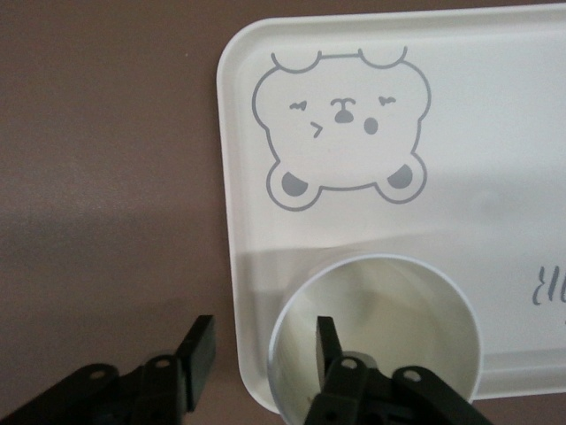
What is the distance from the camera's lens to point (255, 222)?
0.651 feet

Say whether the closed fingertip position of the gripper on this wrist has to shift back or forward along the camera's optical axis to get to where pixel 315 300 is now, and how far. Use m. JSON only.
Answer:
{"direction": "forward", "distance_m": 0.036}

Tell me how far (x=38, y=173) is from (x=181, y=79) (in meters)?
0.10

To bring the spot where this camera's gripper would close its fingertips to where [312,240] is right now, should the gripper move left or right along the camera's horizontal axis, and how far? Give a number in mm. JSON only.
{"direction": "right", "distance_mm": 26}

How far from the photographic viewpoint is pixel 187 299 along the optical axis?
202mm

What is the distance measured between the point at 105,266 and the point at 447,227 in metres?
0.20

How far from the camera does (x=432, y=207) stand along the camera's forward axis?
0.20 m

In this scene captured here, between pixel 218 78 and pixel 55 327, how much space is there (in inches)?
6.79

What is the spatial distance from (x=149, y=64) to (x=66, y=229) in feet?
0.35

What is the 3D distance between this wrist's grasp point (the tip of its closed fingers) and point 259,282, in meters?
0.04

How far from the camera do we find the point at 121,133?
0.644 ft

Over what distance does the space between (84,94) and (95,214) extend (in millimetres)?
69

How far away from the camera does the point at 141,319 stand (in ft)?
0.66

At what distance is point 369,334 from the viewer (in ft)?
0.66

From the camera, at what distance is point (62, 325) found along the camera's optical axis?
0.658ft

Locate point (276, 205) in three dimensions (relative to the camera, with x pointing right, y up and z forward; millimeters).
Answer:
(-5, 6, 199)

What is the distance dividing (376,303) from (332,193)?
6.9 cm

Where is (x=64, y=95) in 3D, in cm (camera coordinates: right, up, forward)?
(-12.7, 6.9, 19.4)

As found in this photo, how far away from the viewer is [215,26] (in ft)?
0.64

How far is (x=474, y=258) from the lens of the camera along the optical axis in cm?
20.5

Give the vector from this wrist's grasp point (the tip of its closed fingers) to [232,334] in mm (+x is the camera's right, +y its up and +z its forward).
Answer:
(-22, -8, 40)

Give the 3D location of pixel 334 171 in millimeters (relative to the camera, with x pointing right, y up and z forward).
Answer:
(28, 26, 199)
